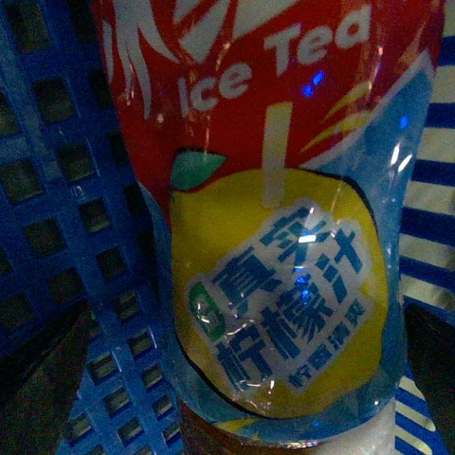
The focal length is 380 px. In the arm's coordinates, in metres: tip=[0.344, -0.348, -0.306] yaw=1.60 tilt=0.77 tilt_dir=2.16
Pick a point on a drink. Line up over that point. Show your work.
Drink: at (286, 237)
Spot straight below the gripper: (240, 316)
Offset right in the image ≈ -0.017 m, ignoring height (the point only appears right of the landing spot because of the viewpoint)
Offset up in the image ≈ 0.028 m
Image right, in the arm's axes = (cos(yaw), sin(yaw)) = (cos(1.60), sin(1.60)) = (-0.029, 1.000)
Image up, in the arm's axes = (-sin(yaw), cos(yaw)) = (-1.000, -0.029)
Move = offset right × image right + offset up × image up = -0.017 × (-0.029, 1.000) + 0.028 × (-1.000, -0.029) = (-0.028, -0.018) m
Goal = tip + move = (0.344, -0.348) + (-0.028, -0.018) = (0.316, -0.366) m
Length of the move = √((-0.028)² + (-0.018)²) = 0.033 m
Already lined up (within 0.02 m)? 0.033 ≥ 0.02, so no
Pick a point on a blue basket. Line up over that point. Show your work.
Blue basket: at (2, 190)
Spot straight below the gripper: (240, 316)
Offset right in the image ≈ -0.050 m
Offset up in the image ≈ 0.033 m
Image right, in the arm's axes = (cos(yaw), sin(yaw)) = (cos(1.60), sin(1.60)) = (-0.029, 1.000)
Image up, in the arm's axes = (-sin(yaw), cos(yaw)) = (-1.000, -0.029)
Move = offset right × image right + offset up × image up = -0.050 × (-0.029, 1.000) + 0.033 × (-1.000, -0.029) = (-0.032, -0.051) m
Goal = tip + move = (0.344, -0.348) + (-0.032, -0.051) = (0.312, -0.399) m
Length of the move = √((-0.032)² + (-0.051)²) = 0.060 m
Already lined up (within 0.02 m)? 0.060 ≥ 0.02, so no
